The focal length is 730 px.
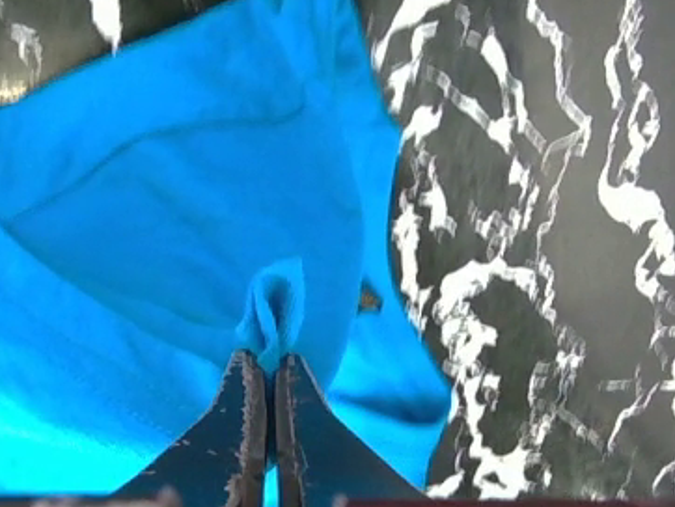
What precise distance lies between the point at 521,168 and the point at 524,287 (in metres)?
0.058

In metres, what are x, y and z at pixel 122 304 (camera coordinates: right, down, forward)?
(-0.097, 0.023, 0.322)

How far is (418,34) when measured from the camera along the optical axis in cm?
30.2

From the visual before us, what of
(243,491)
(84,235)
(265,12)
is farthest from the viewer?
(84,235)

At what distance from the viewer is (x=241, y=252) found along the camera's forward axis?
1.006 feet

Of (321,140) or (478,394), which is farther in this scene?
(478,394)

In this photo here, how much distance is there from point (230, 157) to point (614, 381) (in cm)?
22.1

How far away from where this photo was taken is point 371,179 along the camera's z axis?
1.039ft

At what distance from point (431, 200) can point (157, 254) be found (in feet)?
0.404

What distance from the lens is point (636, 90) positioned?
317mm

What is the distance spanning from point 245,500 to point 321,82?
0.793ft

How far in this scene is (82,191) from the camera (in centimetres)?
30.8

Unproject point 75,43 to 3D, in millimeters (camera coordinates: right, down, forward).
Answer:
(-107, -86, 293)

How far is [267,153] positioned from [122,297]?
0.093 meters

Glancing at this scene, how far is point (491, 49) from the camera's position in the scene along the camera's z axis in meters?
0.306

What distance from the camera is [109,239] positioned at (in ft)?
1.027

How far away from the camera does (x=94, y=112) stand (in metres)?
0.298

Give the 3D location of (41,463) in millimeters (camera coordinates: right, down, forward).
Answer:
(-159, 113, 379)

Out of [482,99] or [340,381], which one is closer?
[482,99]

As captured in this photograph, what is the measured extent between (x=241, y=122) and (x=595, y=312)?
0.625 ft

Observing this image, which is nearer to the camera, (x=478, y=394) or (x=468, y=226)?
(x=468, y=226)

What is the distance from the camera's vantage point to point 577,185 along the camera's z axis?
331 millimetres

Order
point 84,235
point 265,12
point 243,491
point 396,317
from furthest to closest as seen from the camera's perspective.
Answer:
1. point 396,317
2. point 84,235
3. point 265,12
4. point 243,491
